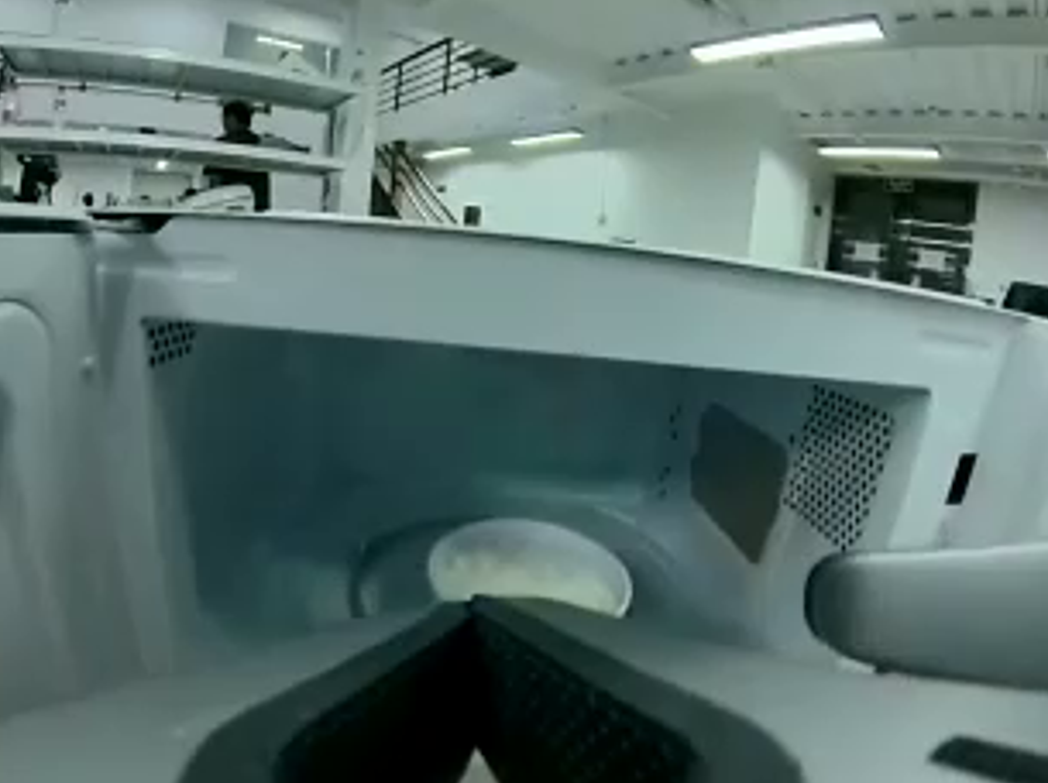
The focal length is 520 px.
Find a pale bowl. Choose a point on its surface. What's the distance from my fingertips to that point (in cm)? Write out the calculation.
Where the fingertips would meet: pixel (503, 583), depth: about 11.0 cm
Pale bowl: pixel (534, 568), depth: about 26.4 cm
Ahead = object depth - fingertip depth = 26.4 - 11.0 = 15.4 cm
Right of the fingertips: about 2.7 cm
Down from the fingertips: about 6.7 cm
Distance = sqrt(ahead^2 + right^2 + down^2) = sqrt(15.4^2 + 2.7^2 + 6.7^2) = 17.0 cm
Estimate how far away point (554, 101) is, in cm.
541.0
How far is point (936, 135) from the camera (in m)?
3.825
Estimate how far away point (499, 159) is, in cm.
635.9
